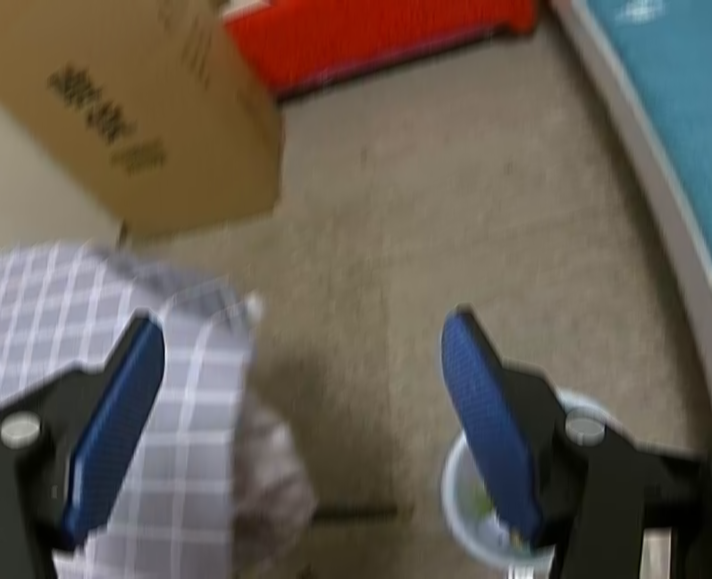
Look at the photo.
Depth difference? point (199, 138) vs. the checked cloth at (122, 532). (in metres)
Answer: 0.846 m farther.
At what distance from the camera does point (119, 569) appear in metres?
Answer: That's 0.317 m.
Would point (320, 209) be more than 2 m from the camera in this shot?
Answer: nope
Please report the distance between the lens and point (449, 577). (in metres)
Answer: It's roughly 0.865 m from the lens.
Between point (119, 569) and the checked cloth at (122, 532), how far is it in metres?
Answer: That's roughly 0.028 m.
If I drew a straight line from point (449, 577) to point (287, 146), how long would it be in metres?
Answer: About 1.166 m, straight-line.
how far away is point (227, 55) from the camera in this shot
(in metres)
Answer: Close to 1.228 m.
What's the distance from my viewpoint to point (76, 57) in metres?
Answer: 0.929 m from the camera.
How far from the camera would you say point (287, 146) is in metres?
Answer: Maybe 1.496 m.
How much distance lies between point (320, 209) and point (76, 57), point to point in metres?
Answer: approx 0.681 m
